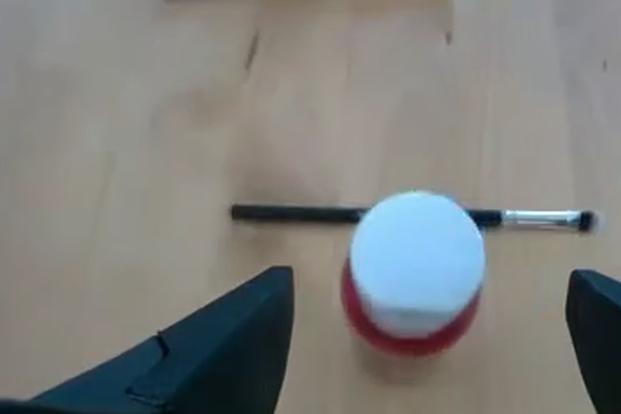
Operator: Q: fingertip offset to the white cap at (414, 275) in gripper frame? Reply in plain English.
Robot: 0.3 cm to the left, 0.2 cm up and 0.3 cm forward in the hand's frame.
